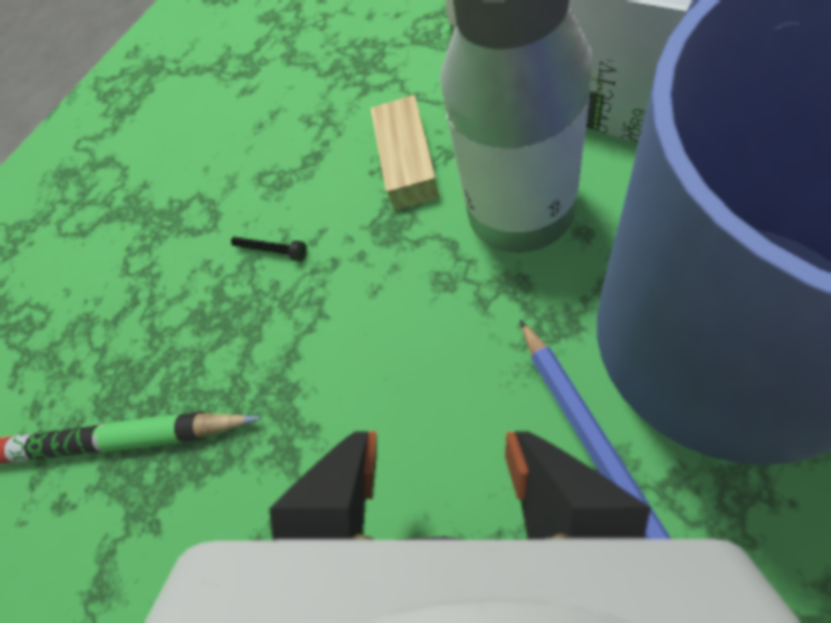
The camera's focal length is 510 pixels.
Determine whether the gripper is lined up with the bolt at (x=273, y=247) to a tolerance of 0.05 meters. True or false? false
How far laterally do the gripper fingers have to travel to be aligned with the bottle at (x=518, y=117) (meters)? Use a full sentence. The left/right gap between the gripper fingers and the bottle at (x=518, y=117) measures 0.022 meters to the right.
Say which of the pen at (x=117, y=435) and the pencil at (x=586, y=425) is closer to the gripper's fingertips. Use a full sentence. Comparing the pen at (x=117, y=435) with the pencil at (x=586, y=425), the fingertips are nearer to the pencil.
